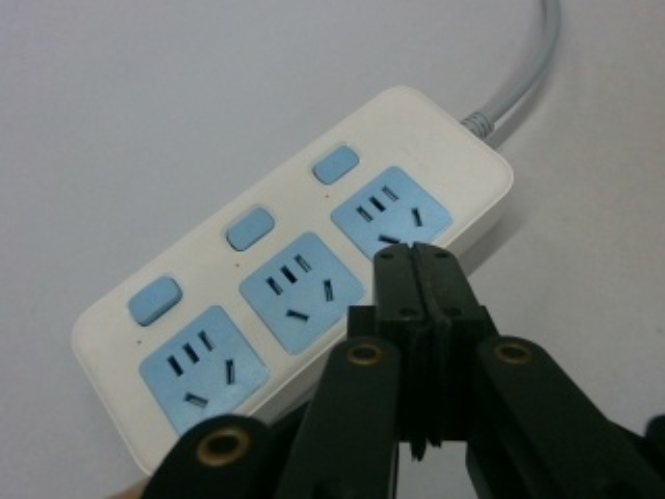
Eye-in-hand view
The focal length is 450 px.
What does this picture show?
A black robotic gripper is in front of a white power strip with blue sockets and switches, lying on a plain pale surface.
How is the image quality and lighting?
The lighting is soft and rather dim, and the picture is slightly soft but clear enough to make out the socket slots.
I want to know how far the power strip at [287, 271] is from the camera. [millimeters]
166 mm.
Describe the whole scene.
A white power strip lies diagonally on a plain light grey surface, with three blue socket panels and three blue switches along its top. A grey cable leaves its upper right end and runs out of the top of the picture. A black gripper with brass-coloured rings at its joints reaches in from the bottom, covering part of the strip's near edge.
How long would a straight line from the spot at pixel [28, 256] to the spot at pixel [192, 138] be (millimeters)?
94 mm.
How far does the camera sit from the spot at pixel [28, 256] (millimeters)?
223 mm.
